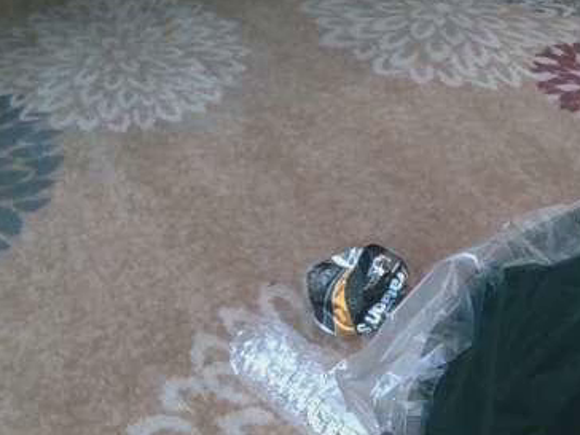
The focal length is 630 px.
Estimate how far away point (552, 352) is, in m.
0.227
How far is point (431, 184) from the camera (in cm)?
74.6
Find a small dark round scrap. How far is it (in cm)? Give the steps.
Position in the image: (357, 287)
Endpoints: (307, 300), (406, 282)
Size in the image = √((406 − 307)² + (300 − 282)²) = 101 px
Physical size ≈ 9.4 cm
Depth = focal length × physical size / size in the image = 630 × 9.4 / 101 = 58.6 cm
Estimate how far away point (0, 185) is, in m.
0.677
